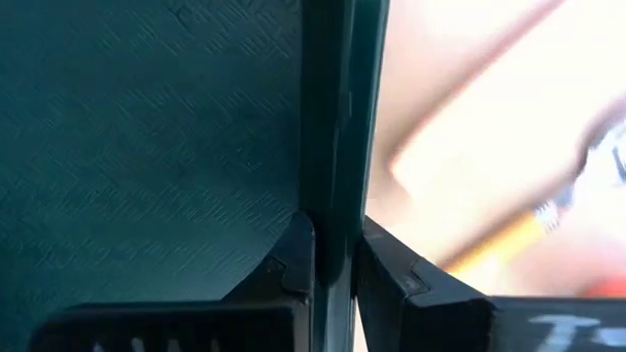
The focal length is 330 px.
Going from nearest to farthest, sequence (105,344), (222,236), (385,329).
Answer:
(105,344), (385,329), (222,236)

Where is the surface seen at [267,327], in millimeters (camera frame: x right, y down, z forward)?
(-5, 15, 33)

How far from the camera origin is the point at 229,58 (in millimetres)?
137

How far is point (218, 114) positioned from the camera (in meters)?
0.143

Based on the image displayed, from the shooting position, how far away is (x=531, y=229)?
17.9 cm

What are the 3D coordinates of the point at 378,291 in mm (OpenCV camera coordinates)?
(15, 27, 77)

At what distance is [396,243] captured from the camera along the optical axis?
0.270 feet

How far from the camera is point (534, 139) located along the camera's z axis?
165 mm

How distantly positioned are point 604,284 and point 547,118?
4.40 inches

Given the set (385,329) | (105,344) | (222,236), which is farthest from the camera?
(222,236)

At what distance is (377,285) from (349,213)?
0.077 feet

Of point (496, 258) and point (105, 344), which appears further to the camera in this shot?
point (496, 258)

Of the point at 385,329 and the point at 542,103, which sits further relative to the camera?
the point at 542,103

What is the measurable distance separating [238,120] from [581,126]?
16.7 cm

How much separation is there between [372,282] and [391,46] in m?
0.109

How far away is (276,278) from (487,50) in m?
0.144

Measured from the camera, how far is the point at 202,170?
0.484 feet

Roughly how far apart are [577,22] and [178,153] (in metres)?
0.189

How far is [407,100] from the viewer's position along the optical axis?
0.509 feet

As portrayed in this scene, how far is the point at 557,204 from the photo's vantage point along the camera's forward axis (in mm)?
176

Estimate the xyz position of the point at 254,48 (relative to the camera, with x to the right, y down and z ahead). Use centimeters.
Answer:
(-2.4, -5.2, 13.5)

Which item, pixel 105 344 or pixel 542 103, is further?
pixel 542 103

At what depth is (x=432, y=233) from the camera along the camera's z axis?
0.581 ft
